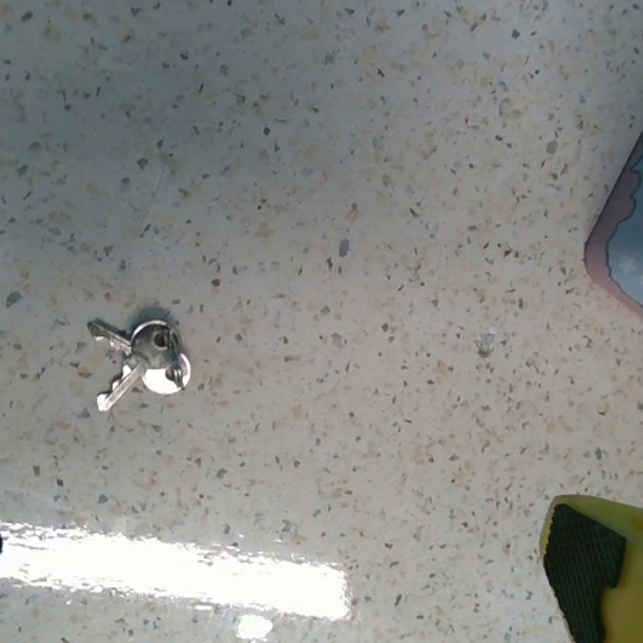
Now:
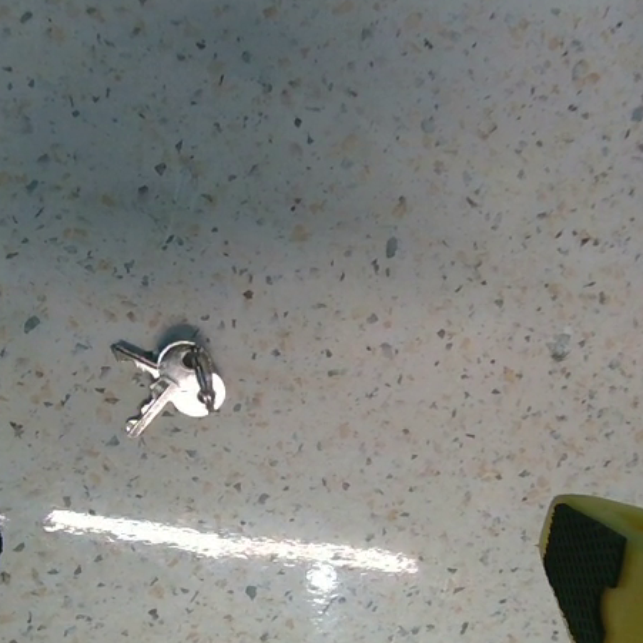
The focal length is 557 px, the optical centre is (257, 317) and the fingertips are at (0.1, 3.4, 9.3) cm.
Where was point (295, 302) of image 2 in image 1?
[258, 292]
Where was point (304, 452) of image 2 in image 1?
[260, 431]
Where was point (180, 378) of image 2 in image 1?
[151, 356]
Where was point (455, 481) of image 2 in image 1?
[393, 462]
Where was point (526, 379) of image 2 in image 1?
[457, 372]
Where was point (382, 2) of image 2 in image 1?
[343, 33]
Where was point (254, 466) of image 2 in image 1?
[214, 443]
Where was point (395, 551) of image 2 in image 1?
[339, 525]
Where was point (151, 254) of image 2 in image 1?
[130, 240]
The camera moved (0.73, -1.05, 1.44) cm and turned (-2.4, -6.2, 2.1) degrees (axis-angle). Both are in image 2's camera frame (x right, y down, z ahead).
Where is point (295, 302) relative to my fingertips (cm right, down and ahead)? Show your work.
Same point in image 1: (258, 292)
Lens distortion: small
Without the rotation = (258, 292) rotated by (2.4, 6.2, -2.1) degrees = (317, 267)
Disparity in y = 267 − 302 = -35 px
Pixels from centre = 267 − 317 = -50 px
Depth = (focal length × move down − pixels from centre × move ahead) / disparity = (557 × (-1.05) − (-50) × 1.44) / (-35) = (-584.85 − (-72)) / (-35) = -512.85 / (-35) = 14.7 cm
Right of the camera = (x − centre x) × depth / focal length = (295 − 257) × 14.7 / 557 = 1.0 cm
Down from the camera = (y − centre y) × depth / focal length = (302 − 317) × 14.7 / 557 = -0.4 cm
From the fingertips = (right, down, depth) − fingertips = (1.0, -0.4, 14.7) − (0.1, 3.4, 9.3) = (0.9, -3.8, 5.4) cm
Between the fingers? no
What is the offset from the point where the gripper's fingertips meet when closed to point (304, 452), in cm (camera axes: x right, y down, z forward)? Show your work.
Same point in image 1: (260, 431)
Lens distortion: small
Without the rotation = (260, 431) rotated by (2.4, 6.2, -2.1) degrees = (324, 406)
Disparity in y = 406 − 452 = -46 px
Pixels from centre = 406 − 317 = 89 px
Depth = (focal length × move down − pixels from centre × move ahead) / disparity = (557 × (-1.05) − 89 × 1.44) / (-46) = (-584.85 − 128.16) / (-46) = -713.01 / (-46) = 15.5 cm
Right of the camera = (x − centre x) × depth / focal length = (304 − 257) × 15.5 / 557 = 1.3 cm
Down from the camera = (y − centre y) × depth / focal length = (452 − 317) × 15.5 / 557 = 3.8 cm
From the fingertips = (right, down, depth) − fingertips = (1.3, 3.8, 15.5) − (0.1, 3.4, 9.3) = (1.2, 0.4, 6.2) cm
Between the fingers? no
